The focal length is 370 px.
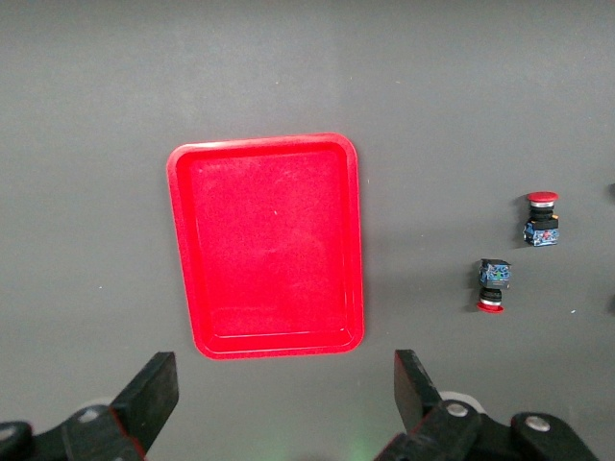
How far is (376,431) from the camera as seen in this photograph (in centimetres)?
64.9

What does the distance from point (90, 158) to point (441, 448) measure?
23.42 inches

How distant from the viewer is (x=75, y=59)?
1.661ft

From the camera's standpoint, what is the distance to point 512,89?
20.18 inches

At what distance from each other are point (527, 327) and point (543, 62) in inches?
15.66

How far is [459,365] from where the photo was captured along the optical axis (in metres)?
0.617

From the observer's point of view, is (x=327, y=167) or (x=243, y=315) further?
(x=243, y=315)

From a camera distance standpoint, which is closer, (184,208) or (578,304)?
(184,208)

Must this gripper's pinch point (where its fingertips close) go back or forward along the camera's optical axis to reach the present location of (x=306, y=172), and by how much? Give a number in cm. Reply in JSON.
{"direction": "forward", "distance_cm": 37.6}

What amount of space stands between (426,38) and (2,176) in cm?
63.8

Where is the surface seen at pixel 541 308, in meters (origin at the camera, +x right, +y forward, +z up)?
(0.370, 0.592, -0.119)

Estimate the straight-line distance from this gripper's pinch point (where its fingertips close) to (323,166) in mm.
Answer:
407

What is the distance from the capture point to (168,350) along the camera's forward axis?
2.011ft

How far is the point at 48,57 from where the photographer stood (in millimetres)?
506

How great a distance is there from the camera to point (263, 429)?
649mm

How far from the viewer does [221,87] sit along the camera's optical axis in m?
0.514

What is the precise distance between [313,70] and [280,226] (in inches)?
8.81

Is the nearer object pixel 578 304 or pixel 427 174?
pixel 427 174

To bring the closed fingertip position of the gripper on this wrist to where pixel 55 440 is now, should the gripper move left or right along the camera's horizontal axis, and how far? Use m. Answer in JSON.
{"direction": "left", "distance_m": 0.060}

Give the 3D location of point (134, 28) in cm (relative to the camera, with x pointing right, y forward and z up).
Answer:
(-23.7, 49.7, 27.8)

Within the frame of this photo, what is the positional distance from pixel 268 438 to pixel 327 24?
2.190 ft

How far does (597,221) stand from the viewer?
557 millimetres

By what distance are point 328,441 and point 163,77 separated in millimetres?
645

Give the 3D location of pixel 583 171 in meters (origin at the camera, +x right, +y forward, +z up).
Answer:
(0.399, 0.539, 0.092)

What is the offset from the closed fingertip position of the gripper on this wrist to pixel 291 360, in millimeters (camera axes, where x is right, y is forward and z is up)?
(-21, 452, -147)
